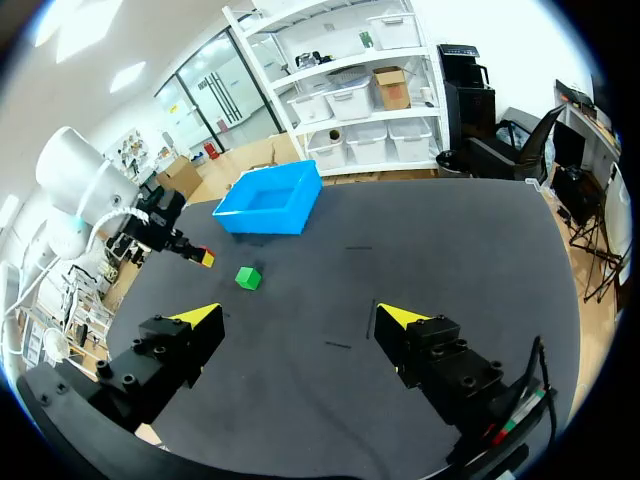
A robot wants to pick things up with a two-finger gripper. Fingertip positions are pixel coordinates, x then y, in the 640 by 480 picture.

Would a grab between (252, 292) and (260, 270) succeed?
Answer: Yes

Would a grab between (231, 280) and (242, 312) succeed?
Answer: No

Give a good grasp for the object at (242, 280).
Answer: [[242, 294], [259, 267]]

